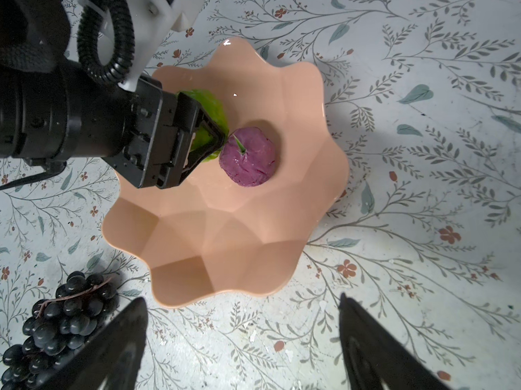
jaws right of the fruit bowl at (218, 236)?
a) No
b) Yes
b)
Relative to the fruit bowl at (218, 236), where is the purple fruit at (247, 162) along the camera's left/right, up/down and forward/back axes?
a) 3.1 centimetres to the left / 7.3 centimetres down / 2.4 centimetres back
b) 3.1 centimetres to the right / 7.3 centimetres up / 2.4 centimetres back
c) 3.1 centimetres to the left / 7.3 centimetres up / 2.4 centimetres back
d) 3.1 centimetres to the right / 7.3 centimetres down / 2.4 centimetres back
b)
